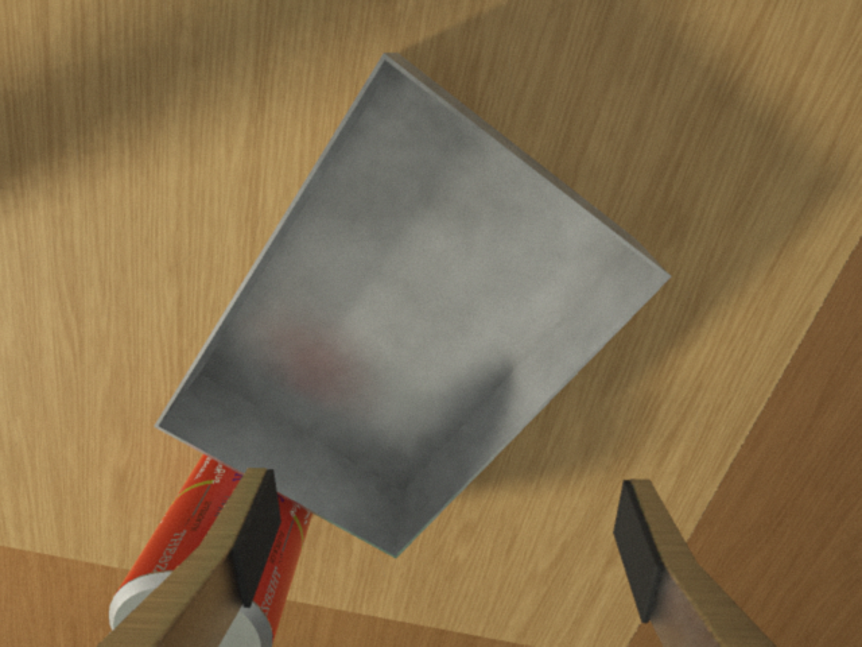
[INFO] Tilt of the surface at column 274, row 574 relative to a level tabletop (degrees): 90°
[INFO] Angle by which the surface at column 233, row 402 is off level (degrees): 89°
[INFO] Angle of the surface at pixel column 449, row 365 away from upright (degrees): 90°
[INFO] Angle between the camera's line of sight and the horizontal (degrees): 65°
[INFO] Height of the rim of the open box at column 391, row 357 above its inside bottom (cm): 5.0cm
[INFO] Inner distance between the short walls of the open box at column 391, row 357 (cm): 19.9cm
